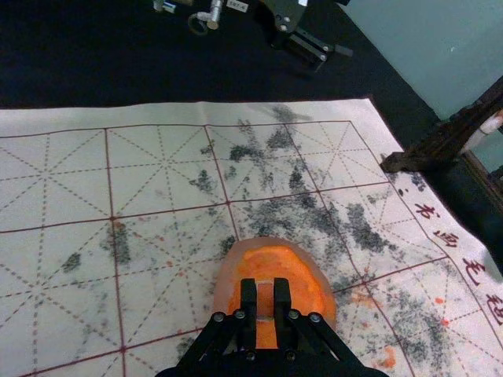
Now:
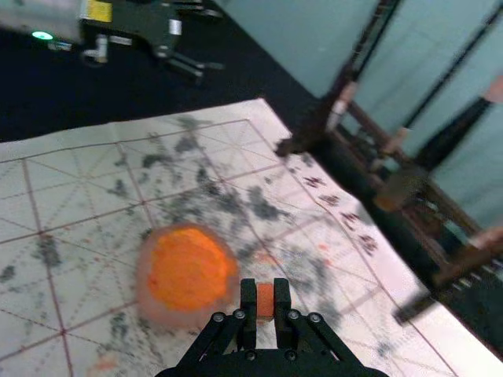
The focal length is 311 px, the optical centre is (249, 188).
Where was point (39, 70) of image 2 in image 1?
[134, 34]
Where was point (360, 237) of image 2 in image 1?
[486, 296]
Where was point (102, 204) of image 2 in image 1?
[182, 196]
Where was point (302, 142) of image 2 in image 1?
[418, 160]
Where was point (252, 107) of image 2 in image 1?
[356, 108]
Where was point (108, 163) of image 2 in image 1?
[193, 149]
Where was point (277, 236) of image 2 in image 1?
[381, 274]
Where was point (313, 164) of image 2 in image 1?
[427, 189]
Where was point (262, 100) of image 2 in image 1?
[367, 100]
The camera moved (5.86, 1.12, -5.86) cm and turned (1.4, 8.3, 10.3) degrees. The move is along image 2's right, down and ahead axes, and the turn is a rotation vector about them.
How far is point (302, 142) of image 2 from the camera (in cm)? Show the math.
Match in image 1: (418, 160)
Lens distortion: small
With the camera's turn undone = (418, 160) rotated by (-1.4, -8.3, -10.3) degrees = (357, 145)
Shift in x = 357 - 302 = 55 px
Pixels from centre = 357 - 249 = 108 px
Depth = (focal length × move right - pixels from centre × move ahead) / shift = (311 × 5.86 - 108 × (-5.86)) / 55 = (1822.46 - (-632.88)) / 55 = 2455.34 / 55 = 44.6 cm
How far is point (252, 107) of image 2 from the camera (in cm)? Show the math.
Match in image 1: (356, 108)
Lens distortion: small
With the camera's turn undone = (356, 108) rotated by (-1.4, -8.3, -10.3) degrees = (293, 105)
Shift in x = 293 - 252 = 41 px
Pixels from centre = 293 - 249 = 44 px
Depth = (focal length × move right - pixels from centre × move ahead) / shift = (311 × 5.86 - 44 × (-5.86)) / 41 = (1822.46 - (-257.84)) / 41 = 2080.3 / 41 = 50.7 cm
